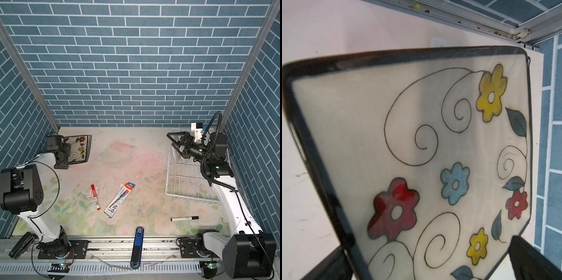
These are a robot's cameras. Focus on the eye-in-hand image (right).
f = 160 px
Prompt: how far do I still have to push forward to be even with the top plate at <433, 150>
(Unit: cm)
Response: 4.8

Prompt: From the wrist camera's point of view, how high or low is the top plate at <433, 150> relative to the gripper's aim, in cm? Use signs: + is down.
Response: -3.5

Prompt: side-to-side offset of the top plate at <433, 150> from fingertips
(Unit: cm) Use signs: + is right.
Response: +0.2

